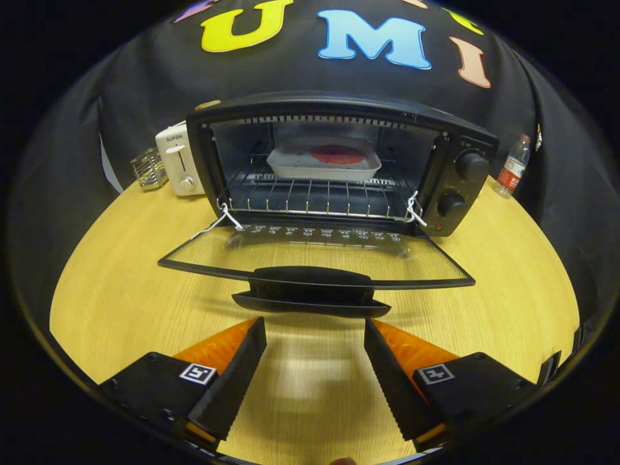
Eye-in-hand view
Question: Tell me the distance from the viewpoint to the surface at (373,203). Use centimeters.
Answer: about 24.5 cm

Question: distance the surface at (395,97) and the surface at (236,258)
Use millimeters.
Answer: about 669 mm

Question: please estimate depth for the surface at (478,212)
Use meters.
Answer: about 0.310 m

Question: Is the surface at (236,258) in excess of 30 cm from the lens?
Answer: no

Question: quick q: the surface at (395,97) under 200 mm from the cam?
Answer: no

